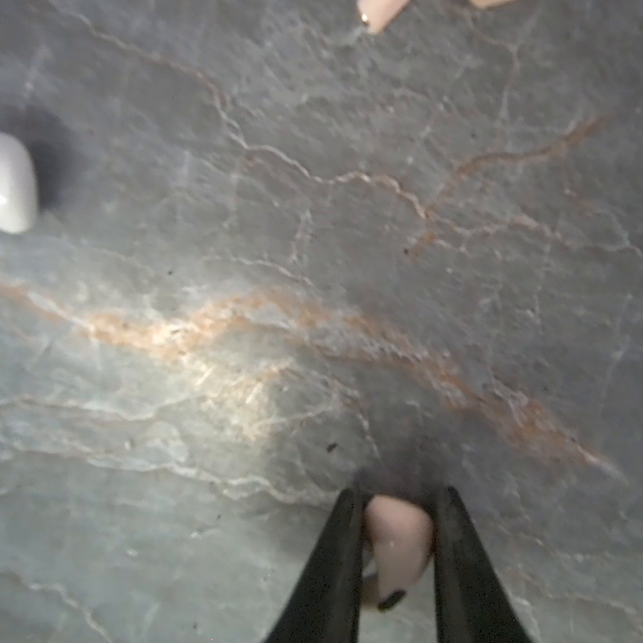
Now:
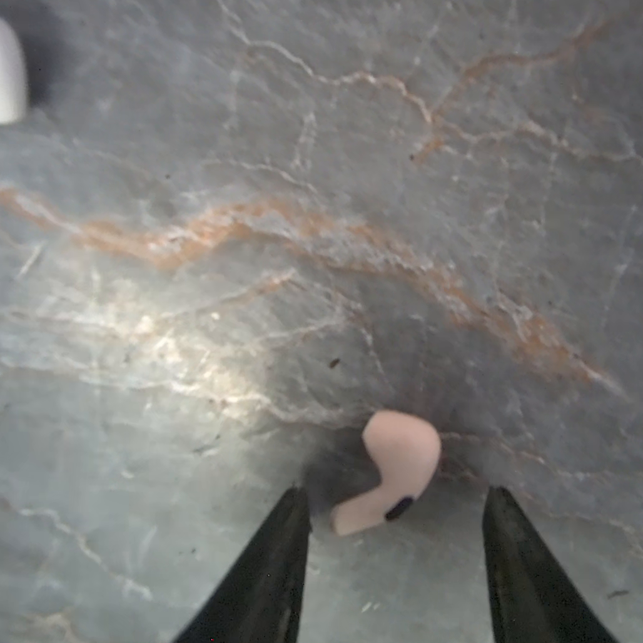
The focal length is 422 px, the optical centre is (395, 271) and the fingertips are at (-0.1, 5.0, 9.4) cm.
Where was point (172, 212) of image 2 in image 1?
[174, 306]
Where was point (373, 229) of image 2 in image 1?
[368, 320]
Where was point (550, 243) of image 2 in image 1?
[545, 331]
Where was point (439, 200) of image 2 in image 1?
[433, 291]
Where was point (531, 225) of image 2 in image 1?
[525, 314]
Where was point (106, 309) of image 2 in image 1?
[111, 396]
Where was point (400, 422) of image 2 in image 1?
[396, 505]
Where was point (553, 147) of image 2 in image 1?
[546, 239]
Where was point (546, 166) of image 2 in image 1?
[540, 257]
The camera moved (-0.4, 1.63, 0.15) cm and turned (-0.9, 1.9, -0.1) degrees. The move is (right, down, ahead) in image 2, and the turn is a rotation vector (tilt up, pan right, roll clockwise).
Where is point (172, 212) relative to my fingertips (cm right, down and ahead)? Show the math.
Match in image 1: (174, 306)
Lens distortion: small, but non-square pixels can throw off triangulation
Depth by eye ≈ 8.5 cm
Right of the camera = (x - centre x) × depth / focal length = (172 - 395) × 8.5 / 422 = -4.5 cm
Down from the camera = (y - centre y) × depth / focal length = (212 - 271) × 8.5 / 422 = -1.2 cm
Offset = (right, down, depth) - fingertips = (-4.5, -1.2, 8.5) - (-0.1, 5.0, 9.4) = (-4.4, -6.2, -0.9) cm
Would the fingertips close on that exact spot? no
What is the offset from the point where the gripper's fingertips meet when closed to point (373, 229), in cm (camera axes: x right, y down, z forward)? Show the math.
Match in image 1: (368, 320)
Lens distortion: small
With the camera's turn undone = (368, 320) rotated by (0.9, -1.9, 0.1) degrees = (354, 313)
Disparity in y = 313 - 229 = 84 px
Pixels from centre = 313 - 271 = 42 px
Depth = (focal length × move down - pixels from centre × move ahead) / disparity = (422 × 1.63 - 42 × 0.15) / 84 = (687.86 - 6.3) / 84 = 681.56 / 84 = 8.1 cm
Right of the camera = (x - centre x) × depth / focal length = (373 - 395) × 8.1 / 422 = -0.4 cm
Down from the camera = (y - centre y) × depth / focal length = (229 - 271) × 8.1 / 422 = -0.8 cm
Offset = (right, down, depth) - fingertips = (-0.4, -0.8, 8.1) - (-0.1, 5.0, 9.4) = (-0.3, -5.8, -1.3) cm
Would the fingertips close on that exact spot? no
